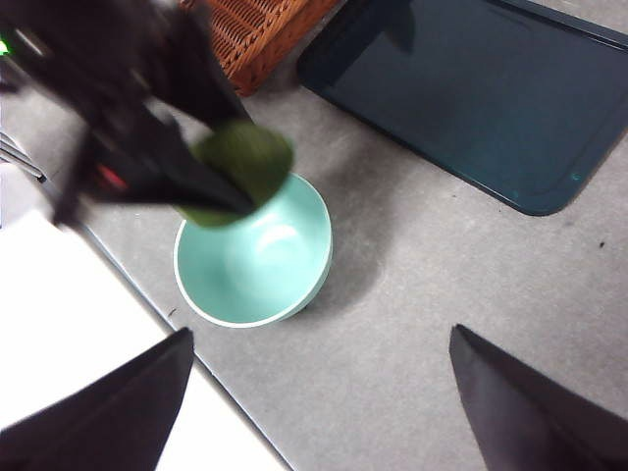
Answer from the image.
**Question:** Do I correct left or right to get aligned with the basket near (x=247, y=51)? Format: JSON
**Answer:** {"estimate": "left"}

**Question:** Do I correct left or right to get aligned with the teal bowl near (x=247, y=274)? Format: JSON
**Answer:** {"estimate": "left"}

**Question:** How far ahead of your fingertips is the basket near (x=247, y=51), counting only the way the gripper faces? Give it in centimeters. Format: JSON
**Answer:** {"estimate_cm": 29.0}

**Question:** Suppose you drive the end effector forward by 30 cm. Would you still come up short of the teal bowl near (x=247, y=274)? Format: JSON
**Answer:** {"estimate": false}

